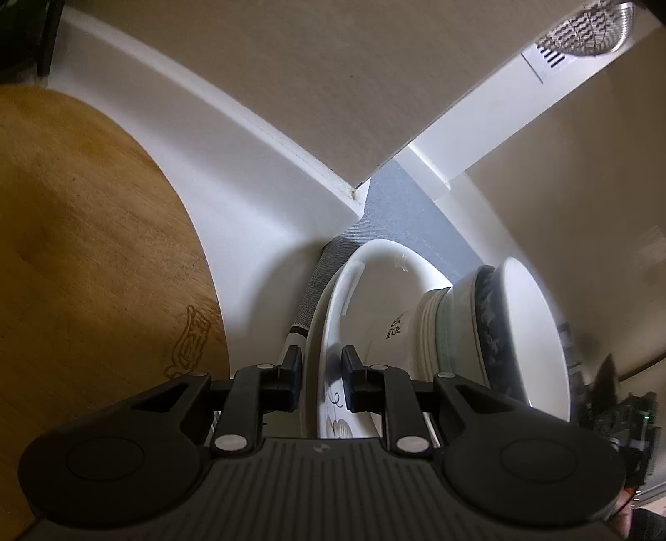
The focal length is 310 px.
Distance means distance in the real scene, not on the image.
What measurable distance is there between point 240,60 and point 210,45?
1.02 inches

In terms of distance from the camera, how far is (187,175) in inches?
7.11

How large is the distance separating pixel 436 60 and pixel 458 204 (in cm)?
46.5

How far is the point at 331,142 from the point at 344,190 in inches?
1.35

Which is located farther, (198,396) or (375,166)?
(375,166)

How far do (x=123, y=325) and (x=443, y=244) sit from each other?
0.370m

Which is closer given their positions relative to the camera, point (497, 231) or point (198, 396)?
point (198, 396)

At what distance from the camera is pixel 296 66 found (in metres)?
0.152

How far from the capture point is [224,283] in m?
0.168

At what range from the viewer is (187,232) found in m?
0.148

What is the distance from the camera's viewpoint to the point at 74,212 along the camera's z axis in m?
0.107

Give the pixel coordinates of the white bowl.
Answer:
(397, 326)

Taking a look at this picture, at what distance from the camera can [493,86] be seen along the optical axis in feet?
0.956

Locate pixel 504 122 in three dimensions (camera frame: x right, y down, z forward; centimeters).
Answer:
(23.4, -20.5, 32.1)

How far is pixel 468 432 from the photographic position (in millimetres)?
60

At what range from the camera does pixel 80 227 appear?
0.108 metres

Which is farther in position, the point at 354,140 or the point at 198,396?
the point at 354,140

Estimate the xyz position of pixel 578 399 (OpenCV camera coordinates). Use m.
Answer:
(0.757, 0.372, 0.641)
